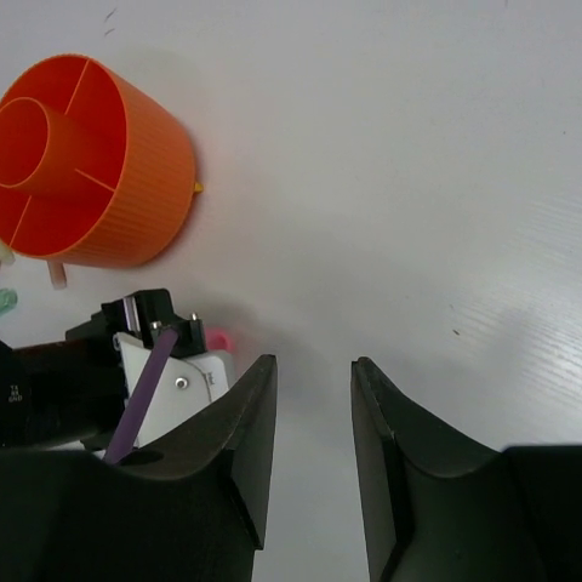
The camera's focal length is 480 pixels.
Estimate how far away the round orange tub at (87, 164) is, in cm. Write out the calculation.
Actual span ≈ 14.3 cm
Edges: (28, 255), (140, 92)
Span in the image = sqrt((140 - 28)^2 + (255 - 92)^2) = 198 px
Depth = focal length * actual span / span in the image = 480 * 14.3 / 198 = 34.7 cm
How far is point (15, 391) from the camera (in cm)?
19.1
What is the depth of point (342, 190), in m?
0.355
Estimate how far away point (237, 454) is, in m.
0.075
